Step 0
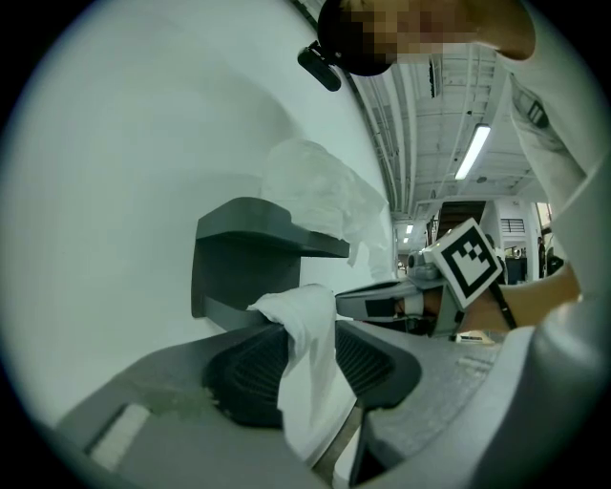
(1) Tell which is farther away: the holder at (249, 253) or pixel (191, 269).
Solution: holder at (249, 253)
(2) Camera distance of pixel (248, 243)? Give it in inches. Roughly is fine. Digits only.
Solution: 7
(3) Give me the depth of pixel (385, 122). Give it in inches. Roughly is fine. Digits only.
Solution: 50
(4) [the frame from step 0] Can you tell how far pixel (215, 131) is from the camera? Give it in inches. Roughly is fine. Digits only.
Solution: 5
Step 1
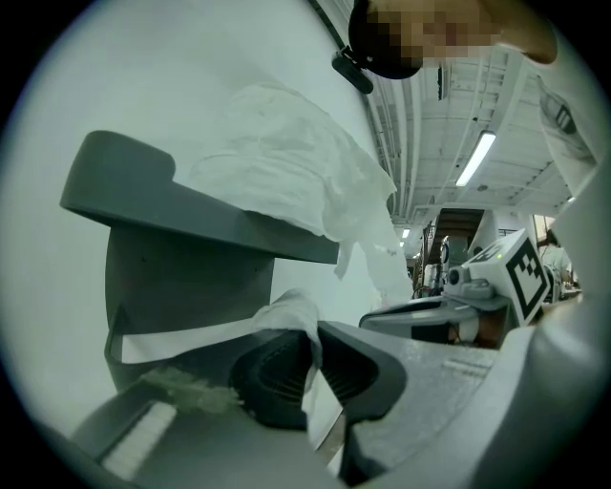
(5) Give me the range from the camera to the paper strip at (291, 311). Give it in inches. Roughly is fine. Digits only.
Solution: 4
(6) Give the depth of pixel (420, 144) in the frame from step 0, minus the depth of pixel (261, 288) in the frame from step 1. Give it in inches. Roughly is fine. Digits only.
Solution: 56
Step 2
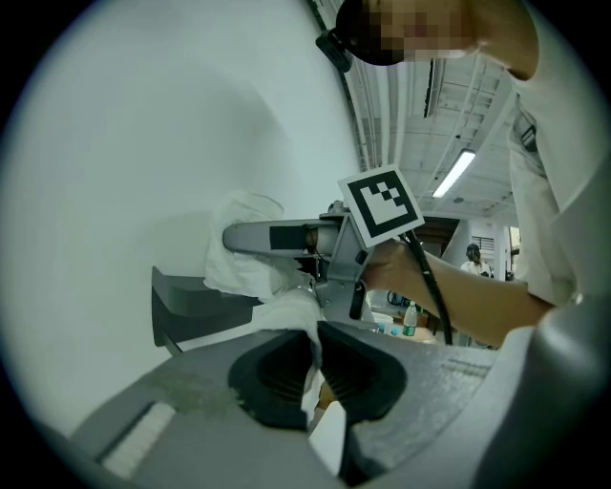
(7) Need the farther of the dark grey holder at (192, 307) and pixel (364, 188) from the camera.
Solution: pixel (364, 188)
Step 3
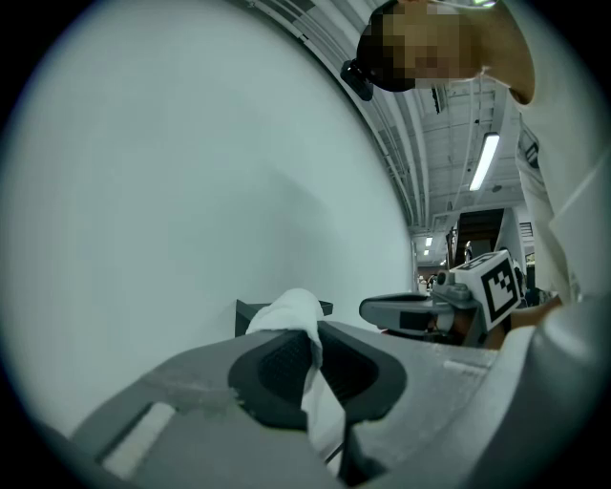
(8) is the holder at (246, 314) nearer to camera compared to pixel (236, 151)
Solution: yes
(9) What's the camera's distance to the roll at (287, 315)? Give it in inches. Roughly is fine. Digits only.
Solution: 4
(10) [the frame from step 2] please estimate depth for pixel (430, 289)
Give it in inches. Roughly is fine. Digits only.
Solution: 5
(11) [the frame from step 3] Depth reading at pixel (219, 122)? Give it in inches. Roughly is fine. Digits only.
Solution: 9
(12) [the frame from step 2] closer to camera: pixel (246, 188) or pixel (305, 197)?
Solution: pixel (246, 188)
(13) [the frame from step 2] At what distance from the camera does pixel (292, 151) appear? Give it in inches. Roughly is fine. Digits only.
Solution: 13
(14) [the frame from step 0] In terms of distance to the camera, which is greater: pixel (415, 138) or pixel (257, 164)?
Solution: pixel (415, 138)
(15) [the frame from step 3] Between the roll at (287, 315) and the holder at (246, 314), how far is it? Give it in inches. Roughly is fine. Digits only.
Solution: 6
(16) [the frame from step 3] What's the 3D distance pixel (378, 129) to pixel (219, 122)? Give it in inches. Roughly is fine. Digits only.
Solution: 67
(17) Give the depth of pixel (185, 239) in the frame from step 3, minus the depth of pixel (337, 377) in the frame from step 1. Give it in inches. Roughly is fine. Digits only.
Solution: 4
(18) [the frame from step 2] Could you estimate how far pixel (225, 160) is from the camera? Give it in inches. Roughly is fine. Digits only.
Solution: 7
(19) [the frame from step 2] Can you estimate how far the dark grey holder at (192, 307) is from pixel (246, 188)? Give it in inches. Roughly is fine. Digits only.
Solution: 8
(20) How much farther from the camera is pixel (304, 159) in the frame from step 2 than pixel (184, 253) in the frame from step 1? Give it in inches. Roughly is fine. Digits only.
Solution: 11
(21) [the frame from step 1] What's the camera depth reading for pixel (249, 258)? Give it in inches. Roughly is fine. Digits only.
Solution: 6
